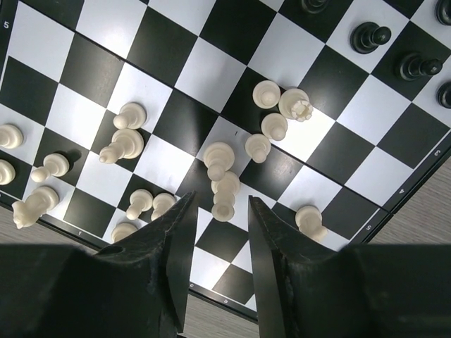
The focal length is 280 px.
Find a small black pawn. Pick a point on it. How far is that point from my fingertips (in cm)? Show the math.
Where the fingertips would meet: pixel (221, 202), depth ~ 14.9 cm
Small black pawn: pixel (368, 35), depth ~ 13.7 cm
Ahead = object depth - fingertip depth = 13.7 - 14.9 = -1.2 cm
Right of the fingertips ~ 7.4 cm
Down from the fingertips ~ -8.5 cm
Distance = sqrt(ahead**2 + right**2 + down**2) = sqrt((-1.2)**2 + 7.4**2 + (-8.5)**2) = 11.3 cm
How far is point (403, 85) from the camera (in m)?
0.157
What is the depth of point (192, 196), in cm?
14.1
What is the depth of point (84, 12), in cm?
15.1
